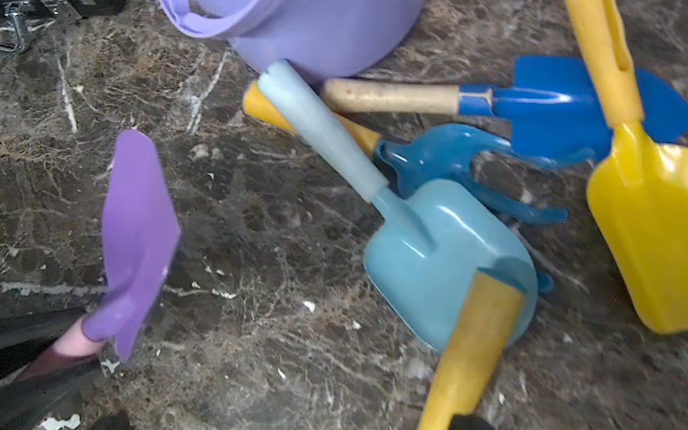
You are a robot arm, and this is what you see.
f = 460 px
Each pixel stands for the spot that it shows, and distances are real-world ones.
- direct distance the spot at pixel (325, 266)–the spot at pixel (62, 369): 15.4 centimetres
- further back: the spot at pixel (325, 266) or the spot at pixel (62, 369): the spot at pixel (325, 266)
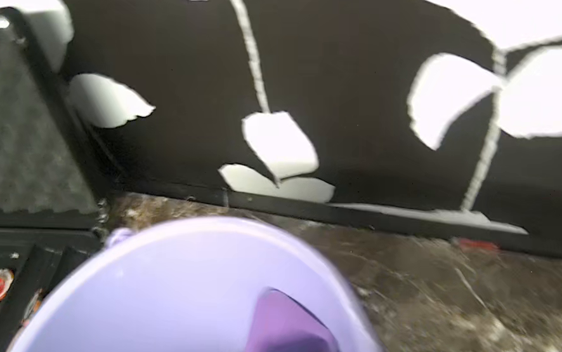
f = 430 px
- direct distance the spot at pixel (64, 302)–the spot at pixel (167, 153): 29.1 centimetres
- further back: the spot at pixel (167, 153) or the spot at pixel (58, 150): the spot at pixel (167, 153)
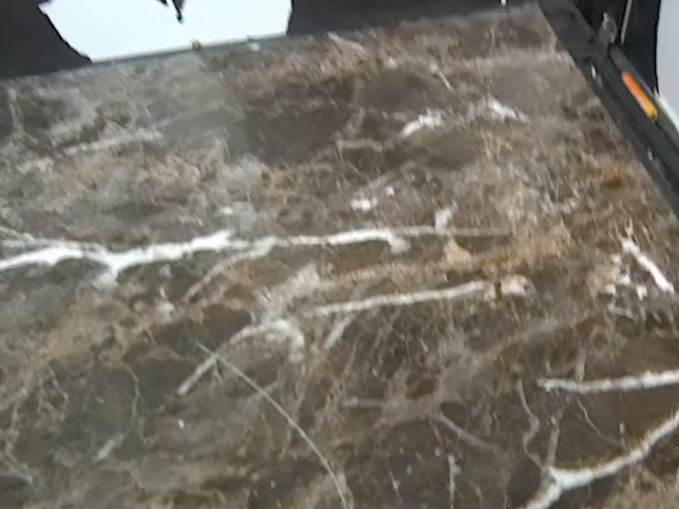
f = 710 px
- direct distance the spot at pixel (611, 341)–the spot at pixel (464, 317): 7.3 centimetres
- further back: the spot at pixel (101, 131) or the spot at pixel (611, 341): the spot at pixel (101, 131)
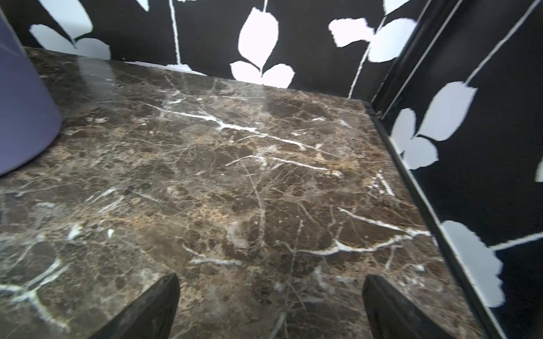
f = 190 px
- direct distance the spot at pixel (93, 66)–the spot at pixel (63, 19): 10.9 centimetres
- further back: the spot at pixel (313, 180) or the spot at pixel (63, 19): the spot at pixel (63, 19)
